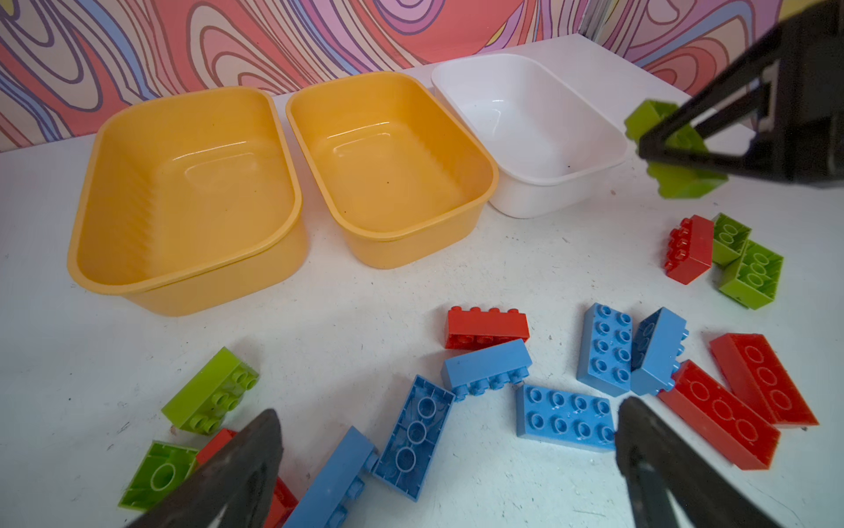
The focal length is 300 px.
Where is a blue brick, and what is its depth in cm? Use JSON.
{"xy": [402, 464], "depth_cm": 19.1}
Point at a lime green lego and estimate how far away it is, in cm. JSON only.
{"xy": [209, 397], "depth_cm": 19.9}
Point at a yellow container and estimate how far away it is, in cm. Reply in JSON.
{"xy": [189, 229], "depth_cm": 30.8}
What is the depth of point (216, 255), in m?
0.292
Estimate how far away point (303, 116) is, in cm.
35.1
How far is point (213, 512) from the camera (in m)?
0.062
